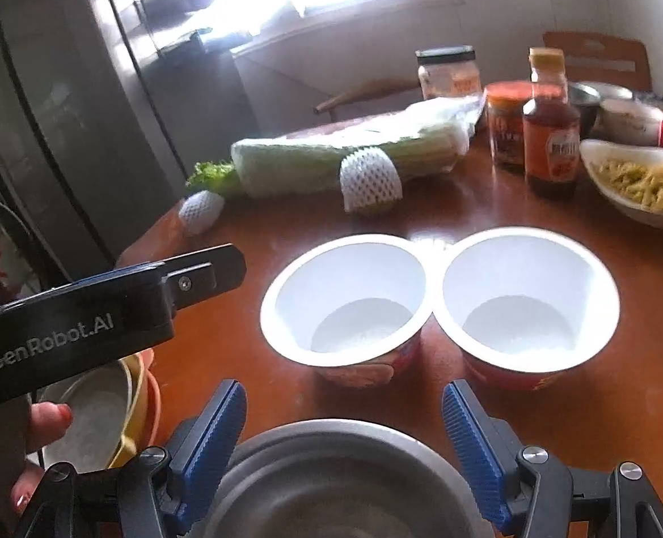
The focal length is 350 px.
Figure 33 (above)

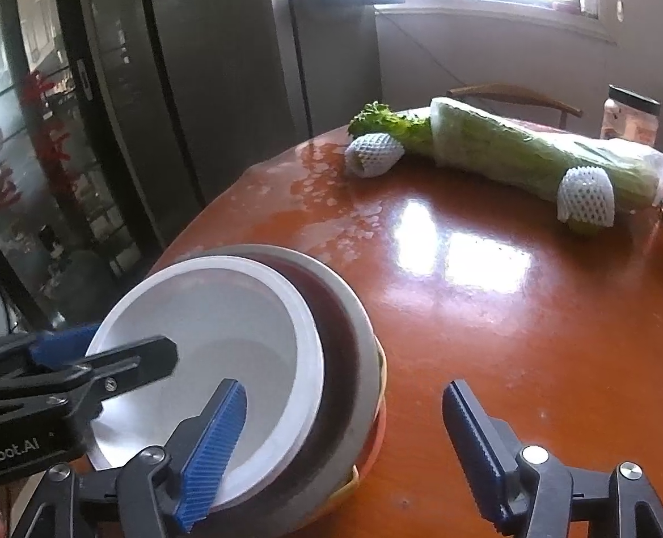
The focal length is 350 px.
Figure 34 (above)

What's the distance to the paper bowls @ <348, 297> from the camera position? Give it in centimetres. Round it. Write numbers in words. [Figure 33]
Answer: Twenty-six centimetres.
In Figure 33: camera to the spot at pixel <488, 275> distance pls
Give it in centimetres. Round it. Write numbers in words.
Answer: Twenty-one centimetres.
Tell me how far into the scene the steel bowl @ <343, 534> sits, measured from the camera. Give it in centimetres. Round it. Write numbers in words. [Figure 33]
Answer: Fourteen centimetres.
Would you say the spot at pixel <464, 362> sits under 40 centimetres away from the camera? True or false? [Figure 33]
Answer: True.
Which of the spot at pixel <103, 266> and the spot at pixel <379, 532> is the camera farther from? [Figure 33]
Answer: The spot at pixel <103, 266>.
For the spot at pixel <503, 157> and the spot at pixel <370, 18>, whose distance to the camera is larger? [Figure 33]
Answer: The spot at pixel <370, 18>.
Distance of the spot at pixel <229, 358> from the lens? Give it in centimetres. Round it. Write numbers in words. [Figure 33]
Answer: Twenty-seven centimetres.
